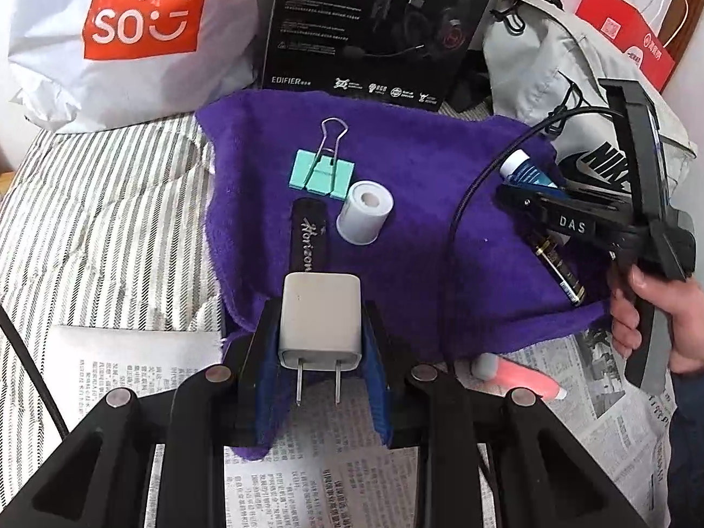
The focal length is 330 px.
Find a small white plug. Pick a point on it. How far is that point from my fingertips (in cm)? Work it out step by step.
Where the fingertips would meet: at (318, 312), depth ≈ 13.1 cm
Small white plug: at (320, 322), depth ≈ 10.2 cm
Forward = object depth − fingertip depth = 10.2 − 13.1 = -2.9 cm
Right of the fingertips ≈ 0.1 cm
Down from the fingertips ≈ -0.4 cm
Distance = √(forward² + right² + down²) = √((-2.9)² + 0.1² + (-0.4)²) = 2.9 cm
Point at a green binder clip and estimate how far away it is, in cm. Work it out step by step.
Pixel: (317, 173)
Opposite edges: (300, 149), (353, 163)
Size in the image = √((353 − 300)² + (163 − 149)²) = 55 px
Actual size ≈ 3.9 cm
Depth = focal length × actual size ÷ size in the image = 330 × 3.9 ÷ 55 = 23.4 cm
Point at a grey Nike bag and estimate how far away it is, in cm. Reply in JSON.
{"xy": [545, 58], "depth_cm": 26.2}
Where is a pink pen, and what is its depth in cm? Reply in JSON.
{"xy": [494, 369], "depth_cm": 17.0}
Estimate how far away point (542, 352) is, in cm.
19.5
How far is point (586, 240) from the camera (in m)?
0.157
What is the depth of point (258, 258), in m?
0.192
